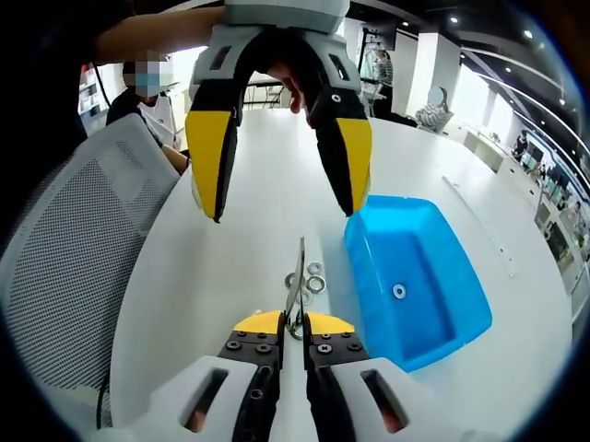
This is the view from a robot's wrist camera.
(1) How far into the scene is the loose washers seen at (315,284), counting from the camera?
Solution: Roughly 17.8cm.
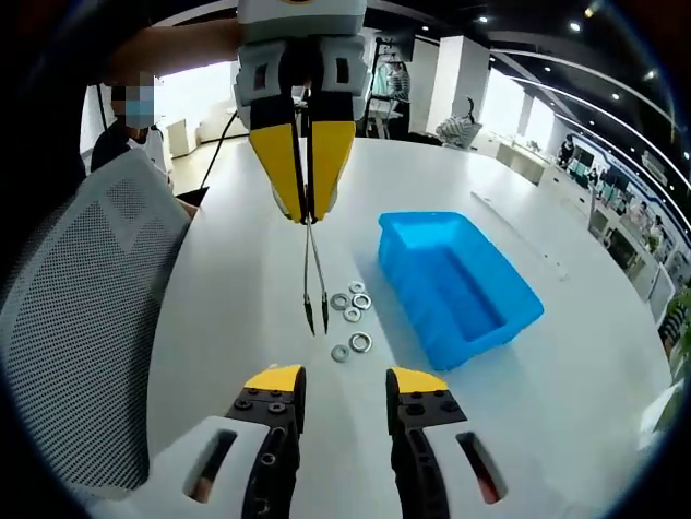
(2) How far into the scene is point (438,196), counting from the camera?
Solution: Roughly 42.7cm.
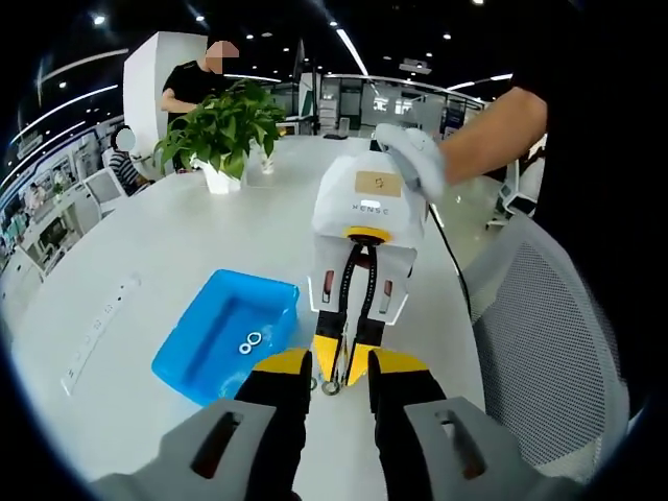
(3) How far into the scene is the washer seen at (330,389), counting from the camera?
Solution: Roughly 19.7cm.
